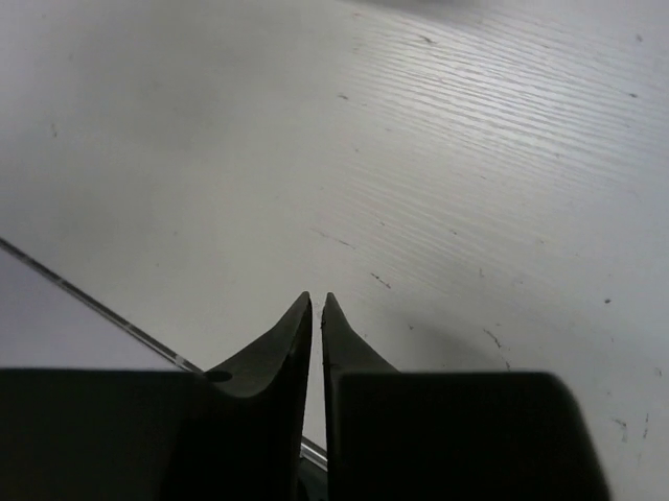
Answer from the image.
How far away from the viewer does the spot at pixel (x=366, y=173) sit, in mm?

273 mm

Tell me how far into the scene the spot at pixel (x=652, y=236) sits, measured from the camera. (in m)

0.218 m

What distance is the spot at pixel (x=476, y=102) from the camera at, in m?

0.242 m

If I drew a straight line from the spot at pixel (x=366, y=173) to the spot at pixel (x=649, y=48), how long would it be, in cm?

16.3 cm

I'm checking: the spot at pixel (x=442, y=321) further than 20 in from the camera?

No

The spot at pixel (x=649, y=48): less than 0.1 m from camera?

No

